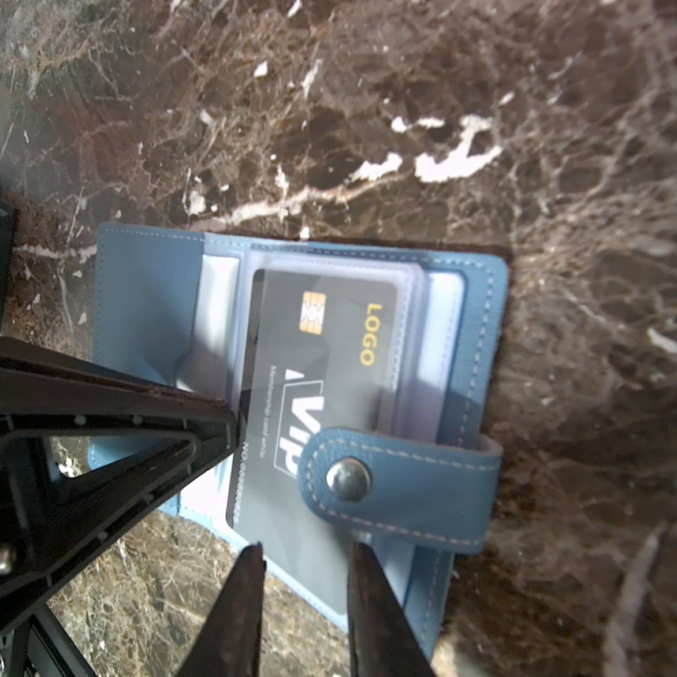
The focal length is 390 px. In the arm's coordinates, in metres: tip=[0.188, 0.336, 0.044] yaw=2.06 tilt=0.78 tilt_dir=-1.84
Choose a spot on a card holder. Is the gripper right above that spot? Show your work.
Card holder: pixel (471, 321)
Spot straight below the gripper: (340, 534)
Offset right in the picture ≈ 0.035 m
Offset up in the picture ≈ 0.055 m
Picture right, in the arm's axes = (cos(yaw), sin(yaw)) = (cos(2.06), sin(2.06)) = (-0.470, 0.883)
Picture up, in the arm's axes = (-sin(yaw), cos(yaw)) = (-0.883, -0.470)
Move = offset right * picture right + offset up * picture up = 0.035 * (-0.470, 0.883) + 0.055 * (-0.883, -0.470) = (-0.065, 0.005) m
Goal = tip + move = (0.188, 0.336) + (-0.065, 0.005) = (0.123, 0.341) m
Distance to move = sqrt((-0.065)^2 + 0.005^2) = 0.065 m
Lined up (within 0.02 m)? 0.065 >= 0.02, so no
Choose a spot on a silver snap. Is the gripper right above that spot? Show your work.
Silver snap: pixel (348, 479)
Spot straight below the gripper: (340, 534)
Offset right in the picture ≈ 0.015 m
Offset up in the picture ≈ 0.022 m
Picture right, in the arm's axes = (cos(yaw), sin(yaw)) = (cos(2.06), sin(2.06)) = (-0.470, 0.883)
Picture up, in the arm's axes = (-sin(yaw), cos(yaw)) = (-0.883, -0.470)
Move = offset right * picture right + offset up * picture up = 0.015 * (-0.470, 0.883) + 0.022 * (-0.883, -0.470) = (-0.026, 0.003) m
Goal = tip + move = (0.188, 0.336) + (-0.026, 0.003) = (0.162, 0.339) m
Distance to move = sqrt((-0.026)^2 + 0.003^2) = 0.026 m
Lined up (within 0.02 m)? 0.026 >= 0.02, so no
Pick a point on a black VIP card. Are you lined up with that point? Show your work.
Black VIP card: pixel (327, 345)
Spot straight below the gripper: (340, 534)
Offset right in the picture ≈ -0.003 m
Offset up in the picture ≈ 0.050 m
Picture right, in the arm's axes = (cos(yaw), sin(yaw)) = (cos(2.06), sin(2.06)) = (-0.470, 0.883)
Picture up, in the arm's axes = (-sin(yaw), cos(yaw)) = (-0.883, -0.470)
Move = offset right * picture right + offset up * picture up = -0.003 * (-0.470, 0.883) + 0.050 * (-0.883, -0.470) = (-0.043, -0.026) m
Goal = tip + move = (0.188, 0.336) + (-0.043, -0.026) = (0.145, 0.310) m
Distance to move = sqrt((-0.043)^2 + (-0.026)^2) = 0.050 m
Lined up (within 0.02 m)? 0.050 >= 0.02, so no
